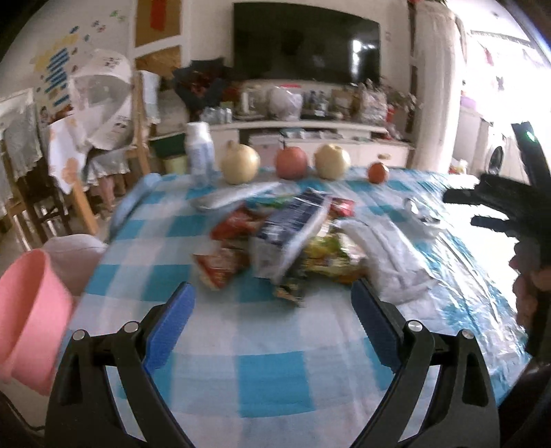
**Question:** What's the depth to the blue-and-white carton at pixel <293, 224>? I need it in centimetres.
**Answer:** 19.9 centimetres

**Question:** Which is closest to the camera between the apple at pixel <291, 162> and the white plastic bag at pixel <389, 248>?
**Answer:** the white plastic bag

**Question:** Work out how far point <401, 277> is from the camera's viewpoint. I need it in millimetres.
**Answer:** 196 millimetres

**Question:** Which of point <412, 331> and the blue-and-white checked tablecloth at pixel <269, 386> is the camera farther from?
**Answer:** the blue-and-white checked tablecloth at pixel <269, 386>

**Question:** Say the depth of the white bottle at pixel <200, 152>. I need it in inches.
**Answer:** 14.6 inches

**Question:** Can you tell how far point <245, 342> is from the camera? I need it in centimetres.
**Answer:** 16.3 centimetres

